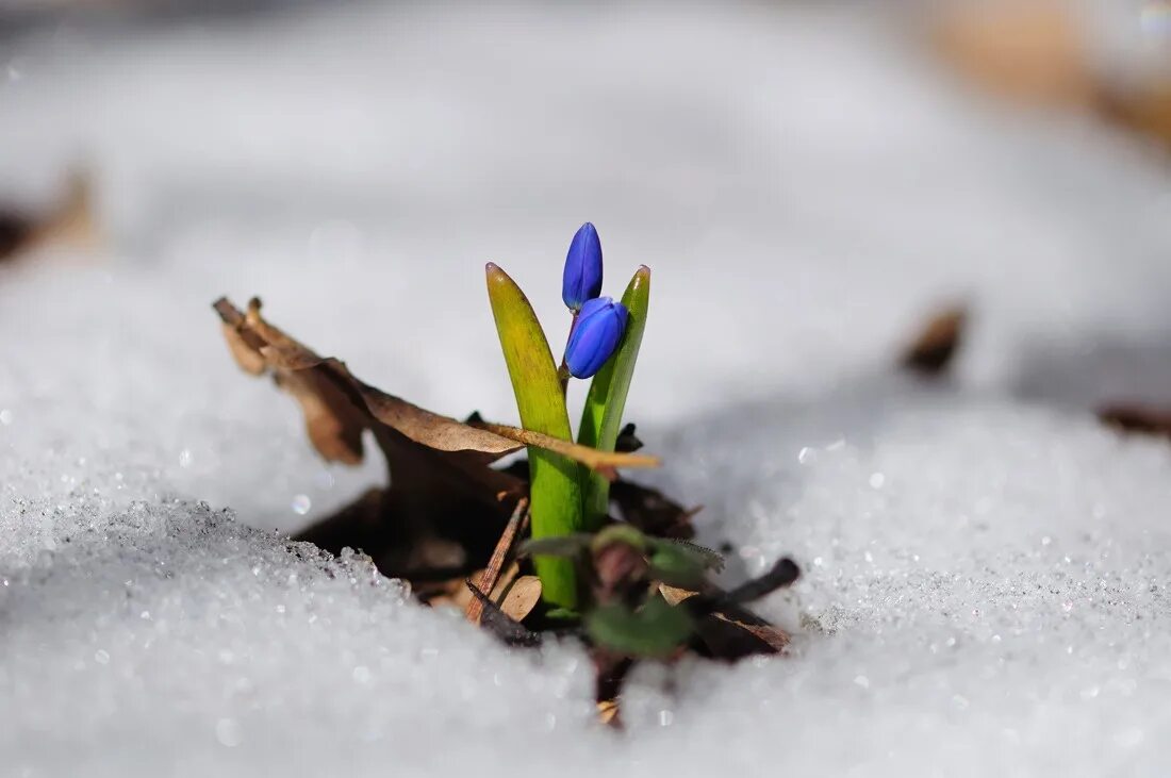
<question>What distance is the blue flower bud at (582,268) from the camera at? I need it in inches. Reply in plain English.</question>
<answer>From the lens, the blue flower bud at (582,268) is about 10.6 inches away.</answer>
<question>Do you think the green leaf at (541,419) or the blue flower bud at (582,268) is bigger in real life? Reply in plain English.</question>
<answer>Measured along its longest side, the larger of the green leaf at (541,419) and the blue flower bud at (582,268) is the green leaf.</answer>
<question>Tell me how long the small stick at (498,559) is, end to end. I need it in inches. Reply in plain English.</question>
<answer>Taking its longest dimension, the small stick at (498,559) measures about 0.9 inches.</answer>
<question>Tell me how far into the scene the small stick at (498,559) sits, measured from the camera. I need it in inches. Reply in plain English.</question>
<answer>In camera coordinates, the small stick at (498,559) has a depth of 10.9 inches.</answer>
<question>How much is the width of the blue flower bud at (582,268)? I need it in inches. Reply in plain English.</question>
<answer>A grasp on the blue flower bud at (582,268) requires a jaw opening of about 0.2 inches.</answer>
